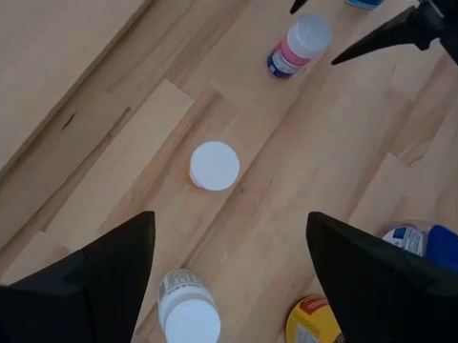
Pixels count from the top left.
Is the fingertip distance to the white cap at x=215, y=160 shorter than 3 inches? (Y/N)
N
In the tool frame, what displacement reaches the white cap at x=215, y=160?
0.1 inches left, 1.1 inches down, 6.7 inches forward
